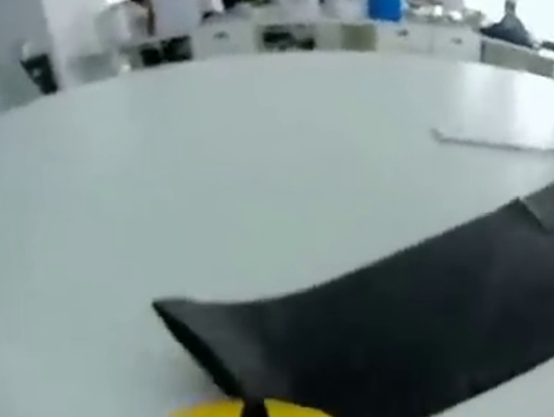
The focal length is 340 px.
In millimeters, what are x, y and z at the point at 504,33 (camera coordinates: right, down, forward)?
(1755, -1414, 1974)

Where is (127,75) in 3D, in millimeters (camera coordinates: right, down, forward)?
(-418, -397, 877)

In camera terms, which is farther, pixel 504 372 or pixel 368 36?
pixel 368 36

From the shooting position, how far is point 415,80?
619mm

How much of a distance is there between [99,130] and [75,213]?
0.836 ft

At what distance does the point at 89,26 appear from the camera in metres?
2.15

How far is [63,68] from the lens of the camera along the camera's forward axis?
190.1cm

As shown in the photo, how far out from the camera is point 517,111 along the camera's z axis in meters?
0.51

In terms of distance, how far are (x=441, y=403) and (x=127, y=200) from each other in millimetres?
302

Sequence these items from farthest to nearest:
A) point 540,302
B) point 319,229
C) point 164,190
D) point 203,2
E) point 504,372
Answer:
point 203,2 → point 164,190 → point 319,229 → point 540,302 → point 504,372

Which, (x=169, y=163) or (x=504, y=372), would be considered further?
(x=169, y=163)

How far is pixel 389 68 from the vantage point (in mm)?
690

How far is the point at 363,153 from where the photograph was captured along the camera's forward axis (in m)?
0.35

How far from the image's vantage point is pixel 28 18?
1.63 meters

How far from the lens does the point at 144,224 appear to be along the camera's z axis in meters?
0.27

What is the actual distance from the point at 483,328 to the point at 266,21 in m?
2.19

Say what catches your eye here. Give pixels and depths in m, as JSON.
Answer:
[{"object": "dark sleeve", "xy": [417, 322], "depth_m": 0.178}, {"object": "white strip", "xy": [498, 141], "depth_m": 0.385}]

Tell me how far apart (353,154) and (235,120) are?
0.583ft
